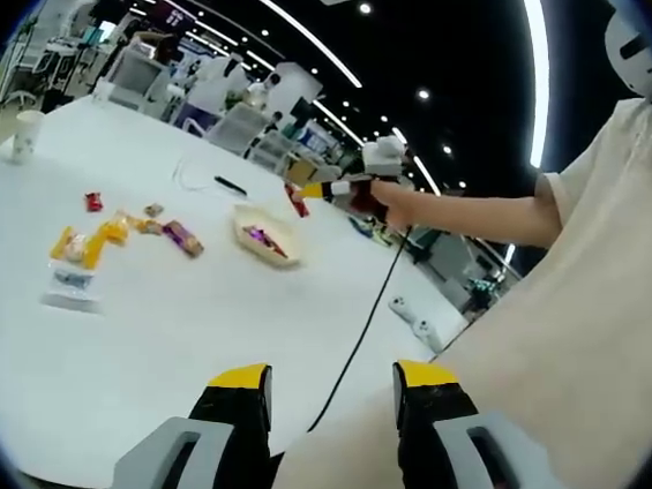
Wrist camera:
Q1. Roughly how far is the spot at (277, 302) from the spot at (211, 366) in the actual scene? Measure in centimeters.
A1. about 19.4 centimeters

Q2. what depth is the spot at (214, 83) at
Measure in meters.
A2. about 1.809 meters

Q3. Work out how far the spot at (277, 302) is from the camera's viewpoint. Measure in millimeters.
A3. about 415 millimeters

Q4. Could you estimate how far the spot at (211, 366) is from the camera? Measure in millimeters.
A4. about 230 millimeters

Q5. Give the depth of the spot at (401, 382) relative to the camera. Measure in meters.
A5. about 0.085 meters

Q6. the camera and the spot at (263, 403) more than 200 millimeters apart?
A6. no

